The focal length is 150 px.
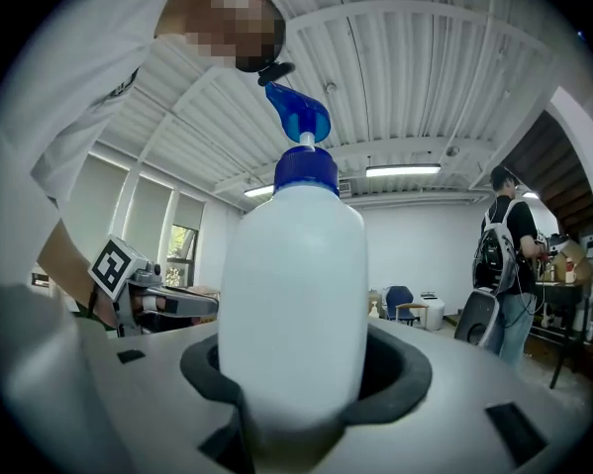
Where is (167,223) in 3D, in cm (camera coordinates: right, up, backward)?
(-249.4, 27.0, -241.3)

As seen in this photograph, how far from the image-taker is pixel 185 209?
2.932 m

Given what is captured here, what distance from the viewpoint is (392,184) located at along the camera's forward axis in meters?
2.741

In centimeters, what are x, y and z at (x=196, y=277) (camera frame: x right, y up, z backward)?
(-221.8, -89.0, -293.5)

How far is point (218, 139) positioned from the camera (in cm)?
188.2

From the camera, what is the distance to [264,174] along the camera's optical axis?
8.191 ft

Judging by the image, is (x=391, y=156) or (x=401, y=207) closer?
(x=391, y=156)

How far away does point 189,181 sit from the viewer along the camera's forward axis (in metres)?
2.633

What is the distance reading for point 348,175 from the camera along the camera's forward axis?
249.1 cm

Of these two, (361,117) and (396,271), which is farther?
(396,271)

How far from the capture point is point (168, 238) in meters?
2.414

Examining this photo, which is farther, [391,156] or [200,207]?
[200,207]

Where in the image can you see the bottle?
(295, 303)

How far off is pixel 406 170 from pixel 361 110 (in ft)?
3.503

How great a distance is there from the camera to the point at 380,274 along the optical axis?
284.9cm

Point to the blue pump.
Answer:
(297, 113)

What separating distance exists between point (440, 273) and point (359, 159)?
2815mm

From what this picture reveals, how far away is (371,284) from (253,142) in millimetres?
3438

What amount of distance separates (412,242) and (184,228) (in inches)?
197.57
